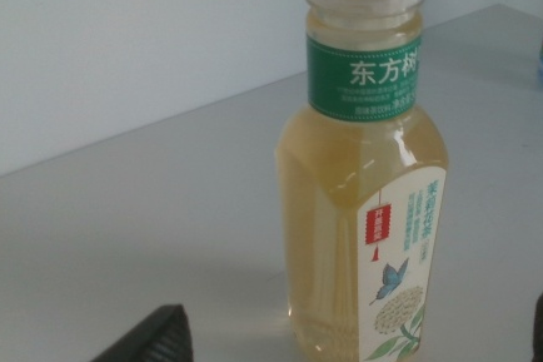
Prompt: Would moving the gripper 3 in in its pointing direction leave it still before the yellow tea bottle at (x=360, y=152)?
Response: yep

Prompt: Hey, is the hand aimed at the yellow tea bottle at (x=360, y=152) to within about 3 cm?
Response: yep

